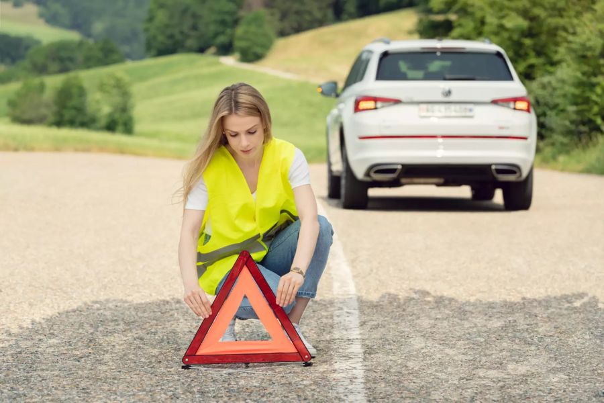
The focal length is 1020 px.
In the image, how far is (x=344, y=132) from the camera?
12.0m

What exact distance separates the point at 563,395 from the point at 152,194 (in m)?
11.6

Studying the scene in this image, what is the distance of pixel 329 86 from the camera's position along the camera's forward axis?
1255cm

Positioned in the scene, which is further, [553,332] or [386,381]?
[553,332]

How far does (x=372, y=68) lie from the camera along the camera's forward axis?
11.7 m

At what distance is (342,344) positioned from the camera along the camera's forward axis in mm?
5184

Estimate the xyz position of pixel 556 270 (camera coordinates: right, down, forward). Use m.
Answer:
(1.94, 0.52, 7.74)

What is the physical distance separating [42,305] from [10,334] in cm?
86

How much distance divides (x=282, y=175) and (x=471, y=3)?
3442cm

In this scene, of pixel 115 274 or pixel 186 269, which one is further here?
pixel 115 274

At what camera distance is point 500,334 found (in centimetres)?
548

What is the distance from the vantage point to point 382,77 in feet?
38.1

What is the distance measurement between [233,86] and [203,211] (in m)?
0.60

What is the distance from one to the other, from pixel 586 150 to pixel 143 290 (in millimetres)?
16952

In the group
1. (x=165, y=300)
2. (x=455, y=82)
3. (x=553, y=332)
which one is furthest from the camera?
(x=455, y=82)

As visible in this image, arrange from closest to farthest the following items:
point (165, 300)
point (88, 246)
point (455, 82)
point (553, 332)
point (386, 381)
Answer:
point (386, 381) → point (553, 332) → point (165, 300) → point (88, 246) → point (455, 82)

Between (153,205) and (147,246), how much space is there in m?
4.25

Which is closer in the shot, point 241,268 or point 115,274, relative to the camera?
point 241,268

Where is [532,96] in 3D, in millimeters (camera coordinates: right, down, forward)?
(5900, -2688, 26047)

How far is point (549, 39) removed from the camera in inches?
1173

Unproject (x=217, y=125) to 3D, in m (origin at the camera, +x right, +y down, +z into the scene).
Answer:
(-0.39, -0.35, 4.67)

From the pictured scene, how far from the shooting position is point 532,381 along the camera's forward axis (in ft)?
14.6

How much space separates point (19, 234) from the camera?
10.1 meters
